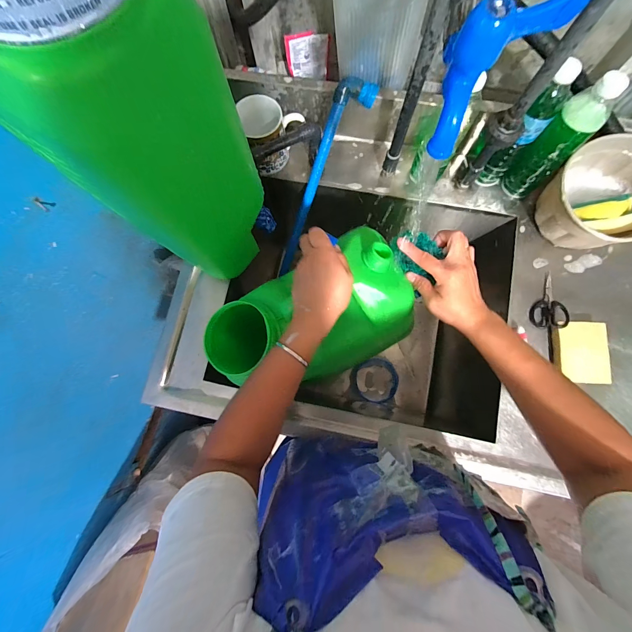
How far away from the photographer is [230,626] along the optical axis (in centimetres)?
18.2

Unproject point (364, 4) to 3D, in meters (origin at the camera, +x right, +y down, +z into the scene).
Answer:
(0.065, -0.418, 0.397)

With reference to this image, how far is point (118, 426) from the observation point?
2.656ft

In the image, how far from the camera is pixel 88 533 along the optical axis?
30.70 inches

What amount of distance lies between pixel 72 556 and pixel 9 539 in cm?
22.9

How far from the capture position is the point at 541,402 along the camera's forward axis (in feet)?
1.122

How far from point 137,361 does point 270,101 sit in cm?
68.6

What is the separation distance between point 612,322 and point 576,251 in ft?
0.456

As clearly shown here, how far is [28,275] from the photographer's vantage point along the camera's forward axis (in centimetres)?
46.7

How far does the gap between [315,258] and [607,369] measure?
0.516 meters

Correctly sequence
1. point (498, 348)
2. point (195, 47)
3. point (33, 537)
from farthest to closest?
1. point (33, 537)
2. point (498, 348)
3. point (195, 47)

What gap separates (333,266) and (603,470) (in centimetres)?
35.0

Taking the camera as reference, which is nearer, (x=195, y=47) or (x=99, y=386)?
(x=195, y=47)

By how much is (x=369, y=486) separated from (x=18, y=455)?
69.6 cm

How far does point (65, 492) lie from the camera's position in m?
0.695

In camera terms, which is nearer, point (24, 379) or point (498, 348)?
point (498, 348)

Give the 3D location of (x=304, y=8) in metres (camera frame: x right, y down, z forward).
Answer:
(-0.020, -0.553, 0.532)

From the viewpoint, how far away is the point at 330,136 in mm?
537

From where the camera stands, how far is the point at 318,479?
11.69 inches

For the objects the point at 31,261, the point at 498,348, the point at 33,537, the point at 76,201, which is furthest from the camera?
the point at 33,537

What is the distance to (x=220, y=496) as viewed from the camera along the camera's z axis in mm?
283

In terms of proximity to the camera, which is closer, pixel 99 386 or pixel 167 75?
pixel 167 75

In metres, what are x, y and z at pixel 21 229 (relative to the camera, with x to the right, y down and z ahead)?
(-0.452, -0.134, 0.455)
